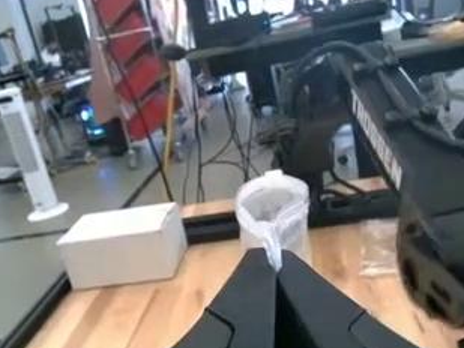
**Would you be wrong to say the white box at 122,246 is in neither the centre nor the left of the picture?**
yes

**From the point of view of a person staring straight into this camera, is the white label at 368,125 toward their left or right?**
left

